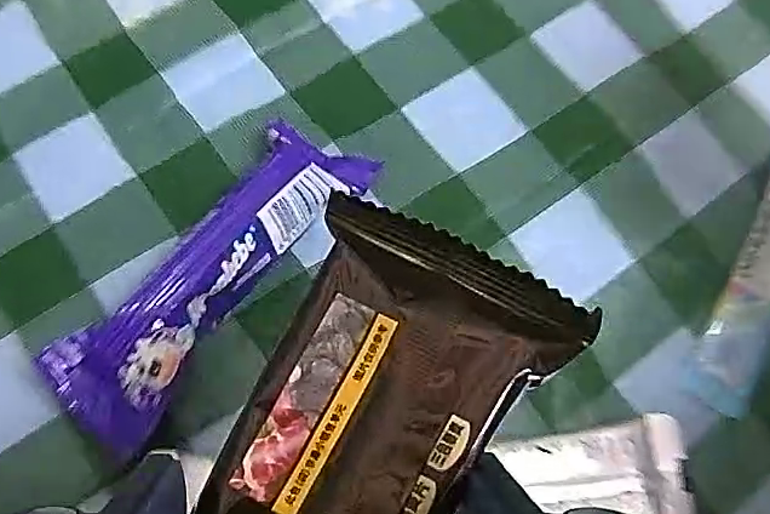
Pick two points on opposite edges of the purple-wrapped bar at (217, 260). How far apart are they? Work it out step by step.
Physical size ≈ 11.3 cm
Endpoints: (75, 421), (319, 146)
Size in the image = sqrt((319 - 75)^2 + (421 - 146)^2) = 368 px
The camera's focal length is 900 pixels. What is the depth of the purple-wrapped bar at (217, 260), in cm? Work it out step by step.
Distance from the camera = focal length * physical size / size in the image = 900 * 11.3 / 368 = 27.6 cm
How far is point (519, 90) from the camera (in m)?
0.31
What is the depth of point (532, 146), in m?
0.30
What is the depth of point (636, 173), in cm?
29.9
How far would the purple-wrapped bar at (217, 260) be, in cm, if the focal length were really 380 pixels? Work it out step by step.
Distance from the camera = focal length * physical size / size in the image = 380 * 11.3 / 368 = 11.7 cm
